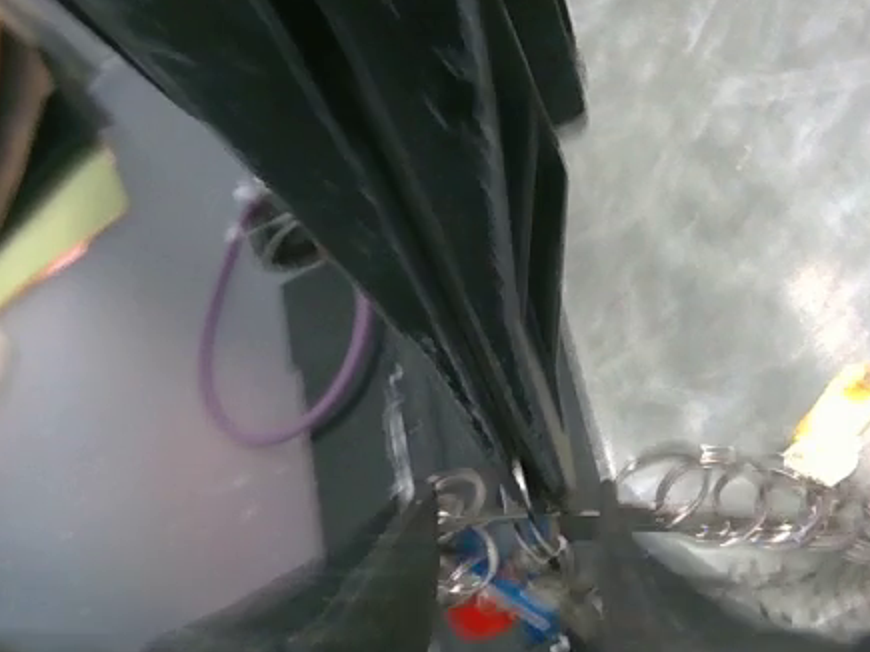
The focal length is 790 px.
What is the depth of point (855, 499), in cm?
33.3
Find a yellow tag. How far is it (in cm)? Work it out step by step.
Pixel: (839, 421)
Edge pixels: (811, 477), (868, 363)
Span in the image = √((868 - 811)² + (477 - 363)²) = 127 px
Physical span ≈ 5.9 cm
Depth = focal length · physical span / span in the image = 790 · 5.9 / 127 = 36.7 cm
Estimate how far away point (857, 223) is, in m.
0.38
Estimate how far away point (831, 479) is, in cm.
33.9
